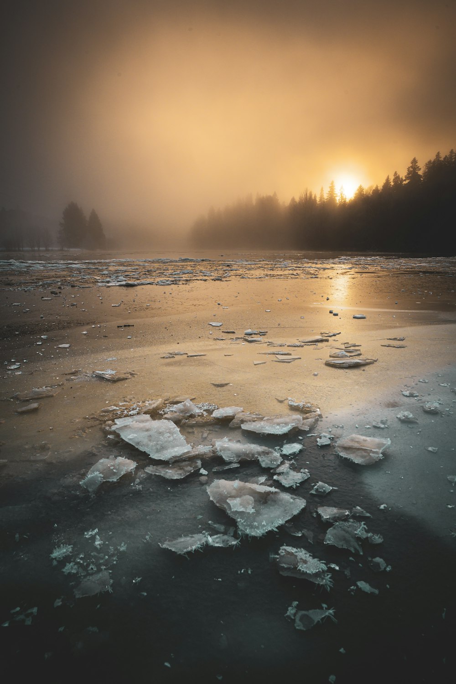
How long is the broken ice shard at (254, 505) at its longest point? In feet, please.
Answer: 1 ft
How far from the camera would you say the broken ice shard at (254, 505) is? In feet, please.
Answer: 5 ft
